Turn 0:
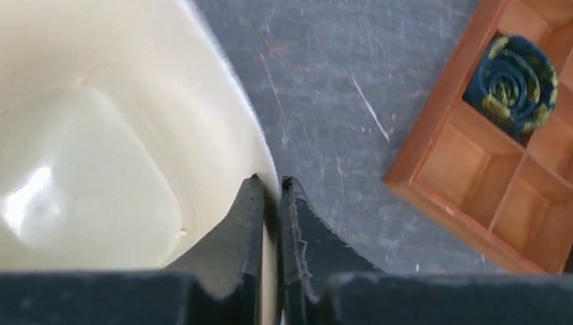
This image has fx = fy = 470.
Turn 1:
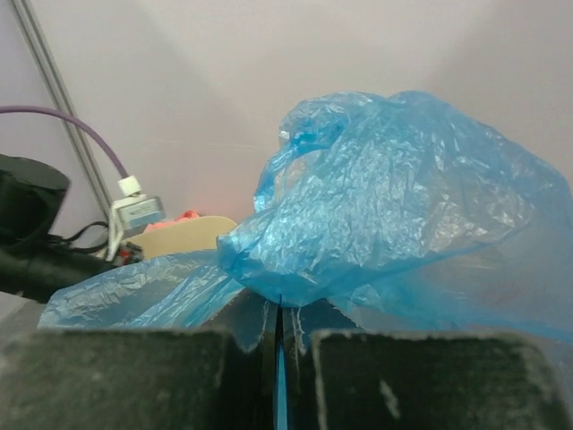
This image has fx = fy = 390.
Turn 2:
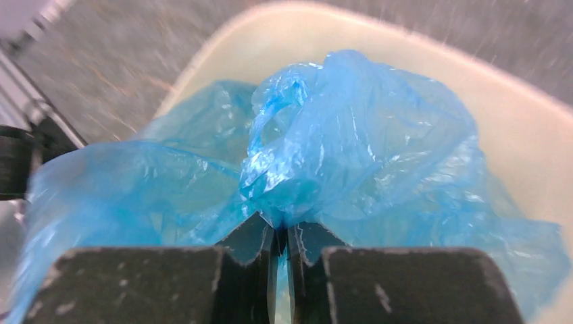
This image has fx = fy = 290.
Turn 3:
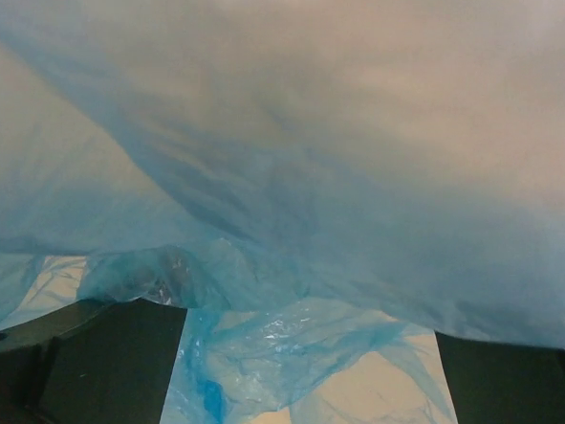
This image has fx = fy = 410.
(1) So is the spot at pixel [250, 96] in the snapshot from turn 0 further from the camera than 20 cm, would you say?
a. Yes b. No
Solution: a. Yes
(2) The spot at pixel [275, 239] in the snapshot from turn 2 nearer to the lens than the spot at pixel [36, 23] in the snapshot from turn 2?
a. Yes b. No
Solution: a. Yes
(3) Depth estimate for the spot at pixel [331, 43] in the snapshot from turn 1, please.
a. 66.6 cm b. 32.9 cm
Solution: a. 66.6 cm
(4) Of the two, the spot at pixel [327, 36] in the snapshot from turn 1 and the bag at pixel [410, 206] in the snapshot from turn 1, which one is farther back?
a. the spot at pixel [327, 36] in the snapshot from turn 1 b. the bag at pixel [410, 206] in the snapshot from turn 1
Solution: a. the spot at pixel [327, 36] in the snapshot from turn 1
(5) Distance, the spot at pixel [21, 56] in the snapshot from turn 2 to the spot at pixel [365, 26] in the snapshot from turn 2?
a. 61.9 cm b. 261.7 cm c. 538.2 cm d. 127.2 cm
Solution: a. 61.9 cm
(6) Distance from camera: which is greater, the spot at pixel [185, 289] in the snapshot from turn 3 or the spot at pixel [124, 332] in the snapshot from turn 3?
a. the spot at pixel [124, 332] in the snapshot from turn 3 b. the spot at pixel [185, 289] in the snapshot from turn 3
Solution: b. the spot at pixel [185, 289] in the snapshot from turn 3
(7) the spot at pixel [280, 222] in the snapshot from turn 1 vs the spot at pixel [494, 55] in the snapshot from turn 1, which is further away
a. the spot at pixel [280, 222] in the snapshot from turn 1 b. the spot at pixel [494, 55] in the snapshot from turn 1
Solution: b. the spot at pixel [494, 55] in the snapshot from turn 1
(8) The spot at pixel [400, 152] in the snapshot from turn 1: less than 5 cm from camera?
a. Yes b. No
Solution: b. No
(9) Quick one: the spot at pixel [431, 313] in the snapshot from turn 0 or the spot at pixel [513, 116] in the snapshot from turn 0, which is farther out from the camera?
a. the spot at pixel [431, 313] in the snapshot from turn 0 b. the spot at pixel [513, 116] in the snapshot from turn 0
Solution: b. the spot at pixel [513, 116] in the snapshot from turn 0
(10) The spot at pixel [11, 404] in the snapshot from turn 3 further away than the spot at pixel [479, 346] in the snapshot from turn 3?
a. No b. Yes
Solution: a. No
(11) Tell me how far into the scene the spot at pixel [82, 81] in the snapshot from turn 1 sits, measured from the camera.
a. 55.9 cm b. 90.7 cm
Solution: b. 90.7 cm
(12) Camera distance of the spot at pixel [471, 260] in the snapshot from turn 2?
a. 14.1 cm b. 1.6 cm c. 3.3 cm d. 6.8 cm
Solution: c. 3.3 cm
